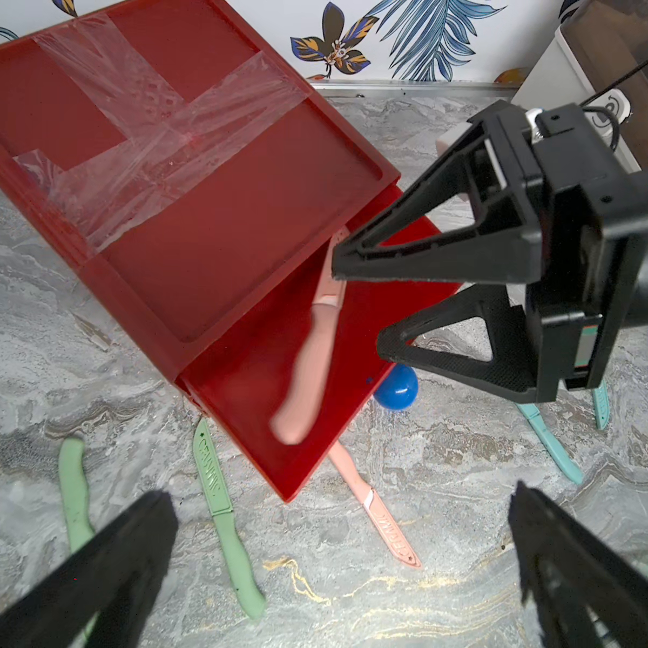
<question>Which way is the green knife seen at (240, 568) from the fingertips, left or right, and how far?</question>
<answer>95 millimetres left</answer>
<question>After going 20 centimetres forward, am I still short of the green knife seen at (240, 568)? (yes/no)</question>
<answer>No</answer>
